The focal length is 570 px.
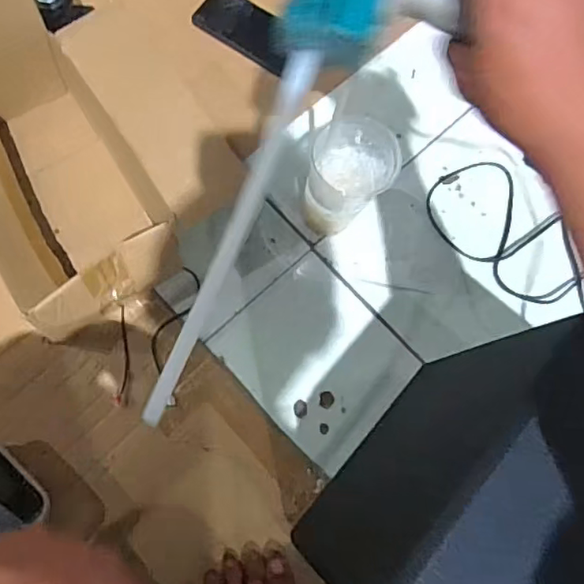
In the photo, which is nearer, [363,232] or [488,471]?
[488,471]

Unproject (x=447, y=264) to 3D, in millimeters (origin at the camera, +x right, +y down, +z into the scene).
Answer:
(194, -37, 755)

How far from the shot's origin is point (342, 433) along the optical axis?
68.2cm

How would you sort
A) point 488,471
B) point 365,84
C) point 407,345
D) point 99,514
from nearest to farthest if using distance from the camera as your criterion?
point 488,471
point 99,514
point 407,345
point 365,84

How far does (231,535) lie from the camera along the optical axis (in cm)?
63.6

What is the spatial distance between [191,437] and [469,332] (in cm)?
35.3

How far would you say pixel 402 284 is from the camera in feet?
2.430

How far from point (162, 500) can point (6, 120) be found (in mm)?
511

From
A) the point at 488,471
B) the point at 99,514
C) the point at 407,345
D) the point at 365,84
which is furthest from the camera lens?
the point at 365,84

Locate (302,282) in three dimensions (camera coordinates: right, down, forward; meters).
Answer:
(0.012, -0.013, 0.721)

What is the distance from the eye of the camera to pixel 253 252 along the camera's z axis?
71.4cm

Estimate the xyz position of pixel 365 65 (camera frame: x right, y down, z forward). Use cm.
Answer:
(10.6, -32.8, 82.2)

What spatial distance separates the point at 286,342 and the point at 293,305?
0.047 metres

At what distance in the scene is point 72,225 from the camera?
68.3 cm

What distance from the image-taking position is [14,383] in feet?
2.068

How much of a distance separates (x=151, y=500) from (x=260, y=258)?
0.306 m

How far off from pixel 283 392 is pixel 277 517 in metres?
0.133

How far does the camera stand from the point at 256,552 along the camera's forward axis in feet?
2.057

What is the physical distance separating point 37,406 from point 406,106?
2.011 feet

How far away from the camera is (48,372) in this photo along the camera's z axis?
641 mm

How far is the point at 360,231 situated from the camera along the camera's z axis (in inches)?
29.25

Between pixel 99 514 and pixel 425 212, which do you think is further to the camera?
pixel 425 212

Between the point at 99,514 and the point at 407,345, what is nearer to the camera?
the point at 99,514
